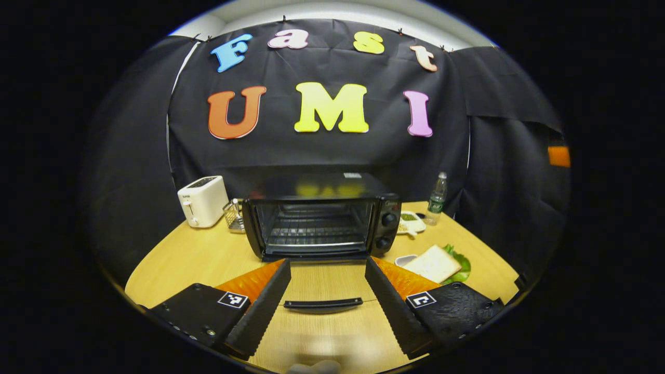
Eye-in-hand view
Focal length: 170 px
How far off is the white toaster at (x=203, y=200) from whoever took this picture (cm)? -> About 43.7 centimeters.
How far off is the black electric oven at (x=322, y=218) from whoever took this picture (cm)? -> About 52.7 centimeters.
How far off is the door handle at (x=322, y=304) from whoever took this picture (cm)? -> About 25.0 centimeters.
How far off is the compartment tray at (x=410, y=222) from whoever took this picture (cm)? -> About 52.9 centimeters.
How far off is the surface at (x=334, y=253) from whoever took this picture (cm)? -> About 37.9 centimeters.
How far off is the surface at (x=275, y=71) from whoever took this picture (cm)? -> About 58.3 centimeters.
